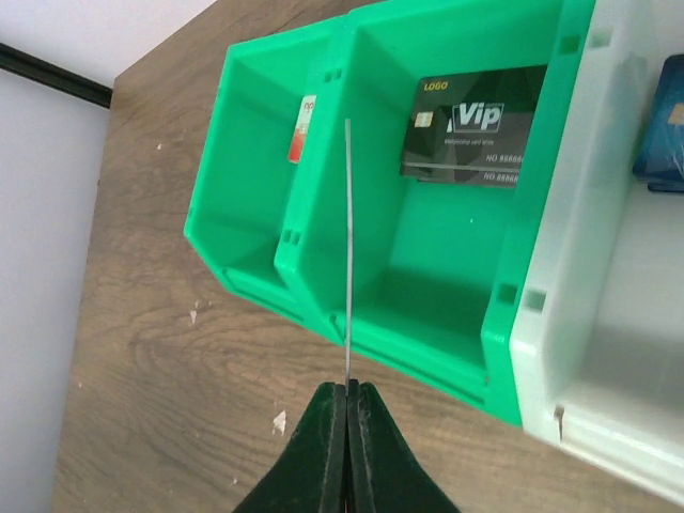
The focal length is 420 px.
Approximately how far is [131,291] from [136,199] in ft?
0.422

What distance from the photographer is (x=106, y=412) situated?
21.16 inches

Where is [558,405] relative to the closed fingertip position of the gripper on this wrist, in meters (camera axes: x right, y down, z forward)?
(0.081, 0.022, 0.061)

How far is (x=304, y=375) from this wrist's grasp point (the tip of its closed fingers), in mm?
227

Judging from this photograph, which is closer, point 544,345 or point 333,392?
point 333,392

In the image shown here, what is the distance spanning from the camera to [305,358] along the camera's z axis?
31.6cm

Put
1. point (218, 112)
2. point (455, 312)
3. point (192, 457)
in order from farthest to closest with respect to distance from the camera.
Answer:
point (192, 457), point (218, 112), point (455, 312)

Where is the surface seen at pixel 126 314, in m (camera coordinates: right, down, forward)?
(-0.275, 0.075, 0.535)

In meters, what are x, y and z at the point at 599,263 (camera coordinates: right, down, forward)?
(0.108, 0.003, 0.172)

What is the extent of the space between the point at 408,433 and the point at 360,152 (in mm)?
168

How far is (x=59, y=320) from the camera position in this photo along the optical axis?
2.257ft

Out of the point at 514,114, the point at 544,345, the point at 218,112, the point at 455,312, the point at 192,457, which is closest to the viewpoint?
the point at 544,345

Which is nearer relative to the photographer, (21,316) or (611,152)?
(611,152)

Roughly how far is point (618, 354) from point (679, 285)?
0.038 m

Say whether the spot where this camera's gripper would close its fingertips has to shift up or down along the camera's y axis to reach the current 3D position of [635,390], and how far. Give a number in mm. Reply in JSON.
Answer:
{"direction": "down", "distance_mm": 23}

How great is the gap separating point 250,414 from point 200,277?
15.4cm

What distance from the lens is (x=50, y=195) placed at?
68.5cm

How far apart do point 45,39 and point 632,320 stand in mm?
797

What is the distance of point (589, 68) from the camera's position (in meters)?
0.137

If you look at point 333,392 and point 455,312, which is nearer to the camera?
point 333,392

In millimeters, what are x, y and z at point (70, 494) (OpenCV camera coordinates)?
(-377, 332, 577)

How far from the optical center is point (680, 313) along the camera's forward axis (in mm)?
171

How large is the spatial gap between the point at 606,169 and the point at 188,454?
0.413 meters

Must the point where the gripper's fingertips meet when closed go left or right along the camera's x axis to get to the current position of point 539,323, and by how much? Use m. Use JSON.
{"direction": "right", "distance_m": 0.064}

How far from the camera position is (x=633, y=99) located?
159mm

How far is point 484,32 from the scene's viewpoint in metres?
0.190

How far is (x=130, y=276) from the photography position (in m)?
0.544
